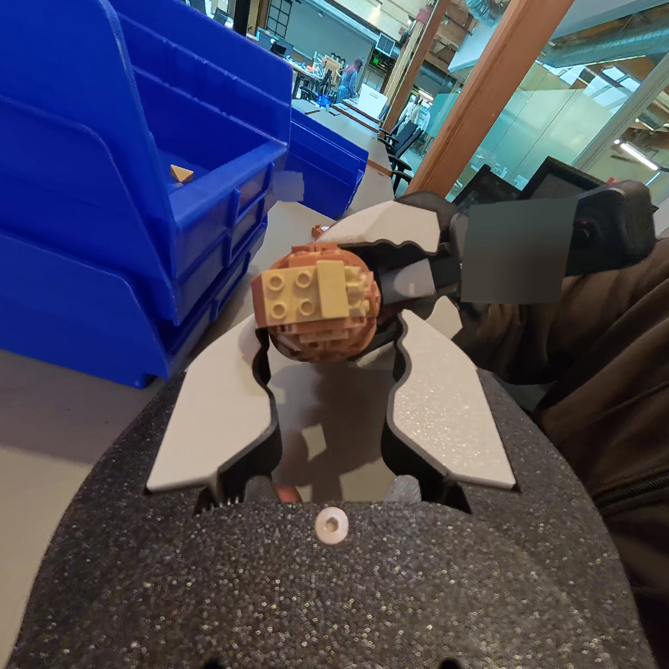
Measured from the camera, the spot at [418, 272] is 0.20 m away.
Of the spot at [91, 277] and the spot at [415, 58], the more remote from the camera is the spot at [415, 58].
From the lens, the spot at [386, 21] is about 4.86 m away.
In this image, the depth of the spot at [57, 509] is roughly 0.13 m.
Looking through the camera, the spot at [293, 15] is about 4.77 m away.
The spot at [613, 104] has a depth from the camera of 2.25 m.
